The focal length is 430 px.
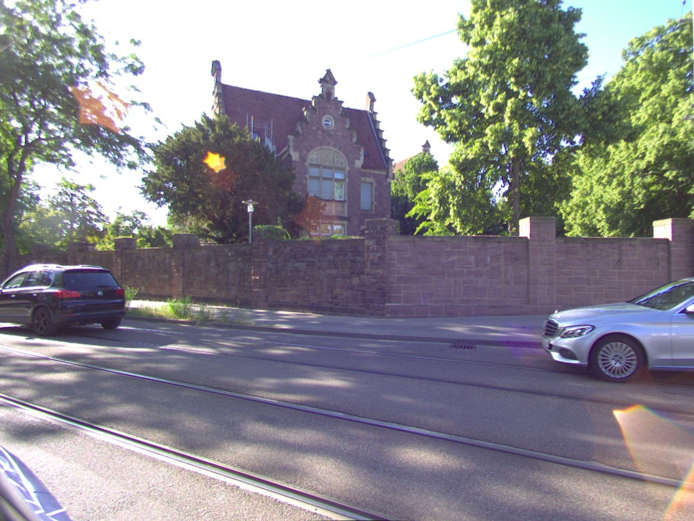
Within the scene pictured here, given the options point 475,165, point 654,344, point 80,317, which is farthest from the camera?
point 475,165

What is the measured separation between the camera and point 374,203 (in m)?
42.6

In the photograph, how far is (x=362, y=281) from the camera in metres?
12.7

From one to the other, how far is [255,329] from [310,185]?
26264 mm

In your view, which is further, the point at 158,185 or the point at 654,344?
the point at 158,185

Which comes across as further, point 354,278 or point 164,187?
point 164,187

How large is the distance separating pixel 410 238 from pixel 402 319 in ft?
7.33

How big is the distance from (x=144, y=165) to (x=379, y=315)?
15.9 m

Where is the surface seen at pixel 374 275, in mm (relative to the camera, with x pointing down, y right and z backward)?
(406, 798, -12361)

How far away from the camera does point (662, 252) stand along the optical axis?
12.0m

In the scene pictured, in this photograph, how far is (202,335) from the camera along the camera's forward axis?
1068cm

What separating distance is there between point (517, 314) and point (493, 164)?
28.9 feet

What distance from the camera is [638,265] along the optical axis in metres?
12.0

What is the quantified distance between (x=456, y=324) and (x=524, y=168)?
1155 cm

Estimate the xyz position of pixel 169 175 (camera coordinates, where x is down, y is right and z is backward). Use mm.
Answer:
(-4170, -8992, -22316)

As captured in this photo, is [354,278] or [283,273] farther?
[283,273]

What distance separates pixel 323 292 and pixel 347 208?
24390 mm

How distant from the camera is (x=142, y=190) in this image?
74.4 ft

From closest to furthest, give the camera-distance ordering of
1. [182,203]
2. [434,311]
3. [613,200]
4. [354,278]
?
[434,311] < [354,278] < [182,203] < [613,200]

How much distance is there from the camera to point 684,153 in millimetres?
25591

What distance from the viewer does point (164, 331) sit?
1148cm

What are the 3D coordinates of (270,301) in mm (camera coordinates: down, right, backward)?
(1354, -2605, -14921)

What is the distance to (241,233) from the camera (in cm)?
2449
